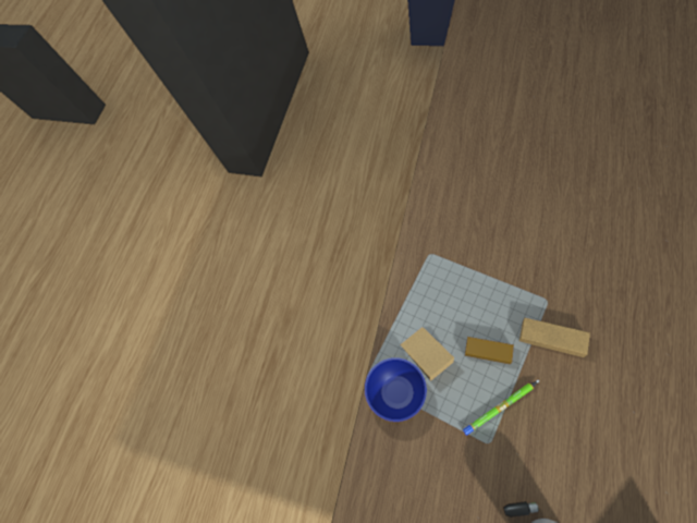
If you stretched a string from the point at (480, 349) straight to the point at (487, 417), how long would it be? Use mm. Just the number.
108
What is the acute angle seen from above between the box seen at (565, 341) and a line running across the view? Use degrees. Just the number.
18
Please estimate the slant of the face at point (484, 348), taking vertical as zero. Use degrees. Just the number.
90
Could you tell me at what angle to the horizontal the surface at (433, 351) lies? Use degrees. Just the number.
26
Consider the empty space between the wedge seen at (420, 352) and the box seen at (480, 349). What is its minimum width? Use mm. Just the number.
22
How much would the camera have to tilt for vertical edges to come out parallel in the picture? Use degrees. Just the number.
64
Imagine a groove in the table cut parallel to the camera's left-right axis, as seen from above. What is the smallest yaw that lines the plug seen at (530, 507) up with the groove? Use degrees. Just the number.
8
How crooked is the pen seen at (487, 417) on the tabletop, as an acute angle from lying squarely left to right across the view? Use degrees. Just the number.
32
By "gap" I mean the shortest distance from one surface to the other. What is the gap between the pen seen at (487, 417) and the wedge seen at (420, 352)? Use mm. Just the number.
90
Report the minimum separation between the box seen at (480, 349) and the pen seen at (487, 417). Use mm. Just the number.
39
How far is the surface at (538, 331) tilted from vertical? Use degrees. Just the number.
90
